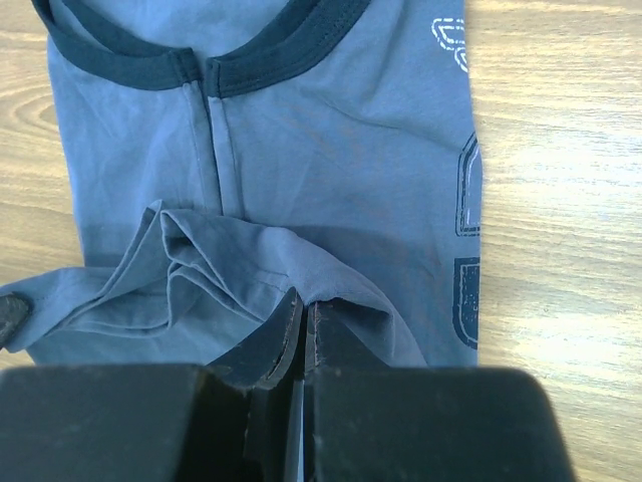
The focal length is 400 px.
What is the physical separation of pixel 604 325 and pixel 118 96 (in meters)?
0.29

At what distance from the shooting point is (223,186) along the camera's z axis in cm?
22.7

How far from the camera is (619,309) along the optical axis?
0.18 metres

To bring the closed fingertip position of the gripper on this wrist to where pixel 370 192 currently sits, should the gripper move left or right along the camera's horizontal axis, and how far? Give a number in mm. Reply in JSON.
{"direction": "right", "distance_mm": 30}

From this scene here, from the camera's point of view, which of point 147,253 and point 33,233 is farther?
point 33,233

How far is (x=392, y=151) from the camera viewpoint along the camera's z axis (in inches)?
7.82

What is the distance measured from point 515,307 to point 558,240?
0.04 m

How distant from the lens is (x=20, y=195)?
0.935ft

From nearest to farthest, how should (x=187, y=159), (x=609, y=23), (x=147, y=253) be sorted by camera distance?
(x=609, y=23) < (x=147, y=253) < (x=187, y=159)

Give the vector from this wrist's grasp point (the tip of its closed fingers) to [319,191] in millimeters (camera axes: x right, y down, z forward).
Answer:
(3, -48, 65)

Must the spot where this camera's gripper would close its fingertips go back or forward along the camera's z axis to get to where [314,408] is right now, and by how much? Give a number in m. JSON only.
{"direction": "back", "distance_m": 0.117}

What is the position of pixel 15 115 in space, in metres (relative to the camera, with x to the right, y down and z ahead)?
(-0.215, -0.089, 0.274)

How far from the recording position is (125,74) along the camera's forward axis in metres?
0.23

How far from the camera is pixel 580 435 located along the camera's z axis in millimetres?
193

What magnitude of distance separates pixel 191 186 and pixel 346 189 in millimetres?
94

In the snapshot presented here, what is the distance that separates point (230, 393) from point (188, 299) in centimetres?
18.5

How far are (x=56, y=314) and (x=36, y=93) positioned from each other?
6.43 inches

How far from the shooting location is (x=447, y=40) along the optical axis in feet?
0.59

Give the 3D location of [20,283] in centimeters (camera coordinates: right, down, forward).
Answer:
(-15.3, 2.0, 19.8)

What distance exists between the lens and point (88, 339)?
0.23 meters

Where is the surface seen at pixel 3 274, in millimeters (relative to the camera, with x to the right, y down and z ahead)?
(-248, 24, 304)

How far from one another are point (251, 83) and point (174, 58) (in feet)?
0.15

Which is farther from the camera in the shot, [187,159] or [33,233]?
[33,233]

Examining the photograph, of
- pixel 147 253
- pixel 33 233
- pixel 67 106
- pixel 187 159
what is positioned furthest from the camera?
pixel 33 233

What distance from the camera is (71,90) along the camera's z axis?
0.25 meters

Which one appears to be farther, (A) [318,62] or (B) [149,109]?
(B) [149,109]

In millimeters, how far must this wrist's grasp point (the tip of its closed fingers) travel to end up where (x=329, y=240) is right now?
71
